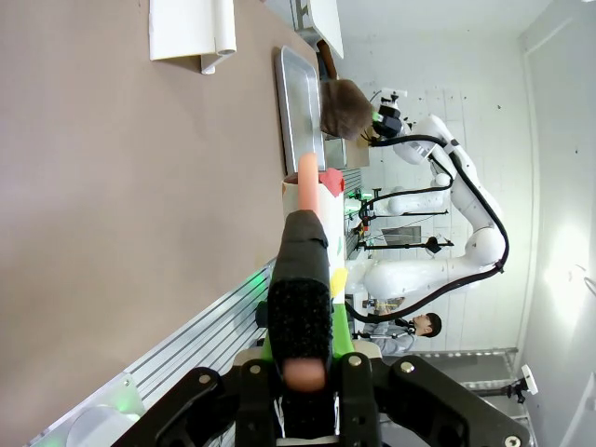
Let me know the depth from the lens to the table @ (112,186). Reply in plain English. The camera's distance to the table @ (112,186) comes out to 314 millimetres.
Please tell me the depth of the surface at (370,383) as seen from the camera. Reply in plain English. Judging by eye, the surface at (370,383) is 96 millimetres from the camera.
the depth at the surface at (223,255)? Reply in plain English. The distance from the camera to the surface at (223,255) is 531 millimetres.
